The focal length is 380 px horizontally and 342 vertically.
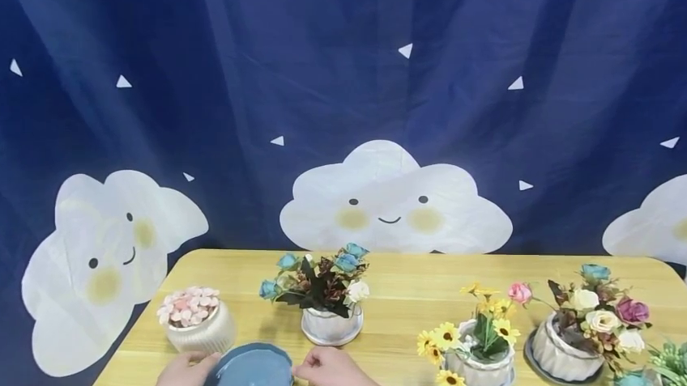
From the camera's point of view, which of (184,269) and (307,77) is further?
(184,269)

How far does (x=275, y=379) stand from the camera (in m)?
0.565

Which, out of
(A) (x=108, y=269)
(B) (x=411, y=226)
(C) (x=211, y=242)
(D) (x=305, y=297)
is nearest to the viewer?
(D) (x=305, y=297)

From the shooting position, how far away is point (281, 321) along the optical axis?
2.205 feet

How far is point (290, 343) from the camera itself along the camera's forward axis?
61.4cm

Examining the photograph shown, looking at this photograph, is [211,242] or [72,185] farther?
[211,242]

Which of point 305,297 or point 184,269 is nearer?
point 305,297

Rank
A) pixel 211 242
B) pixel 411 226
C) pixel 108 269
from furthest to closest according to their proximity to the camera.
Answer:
pixel 211 242 → pixel 411 226 → pixel 108 269

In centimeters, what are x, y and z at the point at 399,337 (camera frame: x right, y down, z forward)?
(9.3, 26.9, 61.4)

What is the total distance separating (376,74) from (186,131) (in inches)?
13.99

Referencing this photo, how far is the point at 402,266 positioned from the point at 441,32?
1.551 ft

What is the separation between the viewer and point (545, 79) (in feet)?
1.803

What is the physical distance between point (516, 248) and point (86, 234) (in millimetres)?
755

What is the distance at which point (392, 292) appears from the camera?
70.9 centimetres

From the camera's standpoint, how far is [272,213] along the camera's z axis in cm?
77.7

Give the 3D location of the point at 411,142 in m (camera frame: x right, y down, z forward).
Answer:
(0.116, -0.094, 0.646)

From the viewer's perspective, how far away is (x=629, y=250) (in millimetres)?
705

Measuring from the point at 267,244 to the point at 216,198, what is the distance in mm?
155

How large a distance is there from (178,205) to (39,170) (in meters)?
0.308

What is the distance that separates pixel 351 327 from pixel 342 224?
0.754 feet

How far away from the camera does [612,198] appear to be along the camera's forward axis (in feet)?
2.128

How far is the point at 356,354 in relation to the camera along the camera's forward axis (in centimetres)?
59.7

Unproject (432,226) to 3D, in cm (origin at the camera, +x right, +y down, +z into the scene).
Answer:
(17.9, 7.6, 75.1)
